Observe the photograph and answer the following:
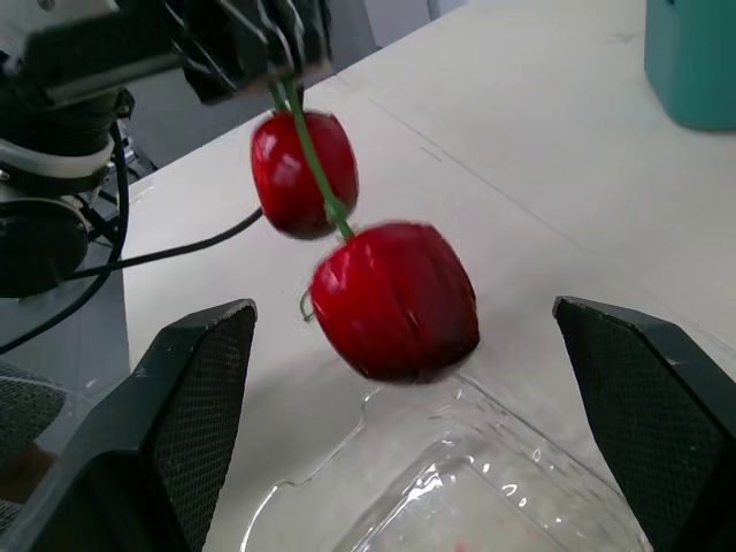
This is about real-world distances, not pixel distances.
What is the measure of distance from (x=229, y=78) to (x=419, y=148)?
1.400 ft

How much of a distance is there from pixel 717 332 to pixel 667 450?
26.8 cm

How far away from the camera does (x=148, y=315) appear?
1.534ft

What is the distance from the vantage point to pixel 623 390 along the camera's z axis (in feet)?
0.25

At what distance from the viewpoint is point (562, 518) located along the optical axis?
0.23 m

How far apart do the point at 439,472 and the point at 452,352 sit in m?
0.22

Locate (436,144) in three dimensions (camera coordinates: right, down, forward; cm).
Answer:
(7.7, -15.0, 50.6)

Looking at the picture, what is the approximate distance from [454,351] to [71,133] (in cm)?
22.3

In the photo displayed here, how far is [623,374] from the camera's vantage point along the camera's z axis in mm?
76

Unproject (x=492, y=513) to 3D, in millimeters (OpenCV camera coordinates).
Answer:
(70, 131, 249)

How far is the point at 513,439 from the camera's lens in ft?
0.88

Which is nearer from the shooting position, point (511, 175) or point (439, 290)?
point (439, 290)

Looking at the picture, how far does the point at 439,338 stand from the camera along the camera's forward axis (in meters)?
0.08

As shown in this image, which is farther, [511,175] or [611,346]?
[511,175]

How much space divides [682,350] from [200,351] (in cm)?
7.4

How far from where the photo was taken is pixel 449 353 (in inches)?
3.36

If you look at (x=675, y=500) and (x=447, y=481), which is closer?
(x=675, y=500)

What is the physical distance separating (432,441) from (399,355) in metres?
0.23

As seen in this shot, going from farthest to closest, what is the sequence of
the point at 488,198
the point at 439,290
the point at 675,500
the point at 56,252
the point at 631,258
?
the point at 488,198 → the point at 631,258 → the point at 56,252 → the point at 439,290 → the point at 675,500

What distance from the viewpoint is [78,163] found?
0.23 metres

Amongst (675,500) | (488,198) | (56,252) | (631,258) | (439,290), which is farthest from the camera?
(488,198)

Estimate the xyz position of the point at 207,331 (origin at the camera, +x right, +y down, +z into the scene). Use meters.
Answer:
(-0.026, 0.009, 0.074)

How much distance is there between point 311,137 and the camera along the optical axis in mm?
98
